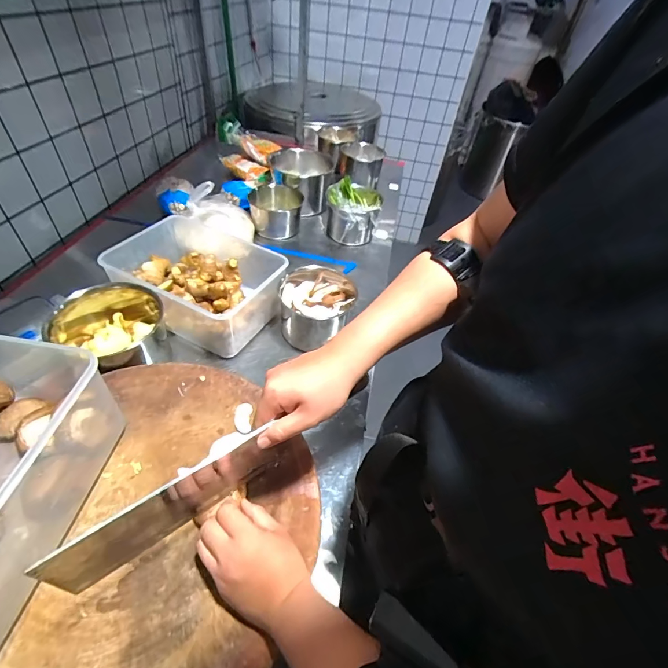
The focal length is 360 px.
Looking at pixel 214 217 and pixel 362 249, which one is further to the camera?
pixel 362 249

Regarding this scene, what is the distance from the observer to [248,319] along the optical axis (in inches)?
27.00

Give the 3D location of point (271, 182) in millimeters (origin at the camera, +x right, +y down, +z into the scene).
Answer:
(-186, -444, 1051)

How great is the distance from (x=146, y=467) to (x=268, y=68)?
208.1 centimetres

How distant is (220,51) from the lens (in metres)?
1.475

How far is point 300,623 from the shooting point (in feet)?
1.043

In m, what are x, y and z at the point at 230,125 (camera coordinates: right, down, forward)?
(-0.332, -0.661, 1.137)

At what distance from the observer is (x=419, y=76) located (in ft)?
5.979

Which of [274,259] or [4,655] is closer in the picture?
[4,655]

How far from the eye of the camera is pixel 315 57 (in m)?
1.844

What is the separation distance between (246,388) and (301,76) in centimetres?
189.6

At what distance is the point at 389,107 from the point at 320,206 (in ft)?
4.092

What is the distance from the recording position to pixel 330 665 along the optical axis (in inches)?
11.44

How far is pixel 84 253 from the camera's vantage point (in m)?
0.944

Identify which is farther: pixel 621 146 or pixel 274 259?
pixel 274 259

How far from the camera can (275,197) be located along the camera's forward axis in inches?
40.47

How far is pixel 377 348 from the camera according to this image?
0.380m

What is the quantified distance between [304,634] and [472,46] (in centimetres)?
226.2

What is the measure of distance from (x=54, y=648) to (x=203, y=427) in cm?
25.1

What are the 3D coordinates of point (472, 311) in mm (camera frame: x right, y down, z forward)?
(103, -17, 271)

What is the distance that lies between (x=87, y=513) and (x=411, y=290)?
45.6 centimetres

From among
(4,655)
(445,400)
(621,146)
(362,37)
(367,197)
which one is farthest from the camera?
(362,37)

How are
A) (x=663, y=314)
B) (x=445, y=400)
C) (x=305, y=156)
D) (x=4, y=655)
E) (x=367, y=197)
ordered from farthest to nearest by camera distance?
(x=305, y=156)
(x=367, y=197)
(x=4, y=655)
(x=445, y=400)
(x=663, y=314)
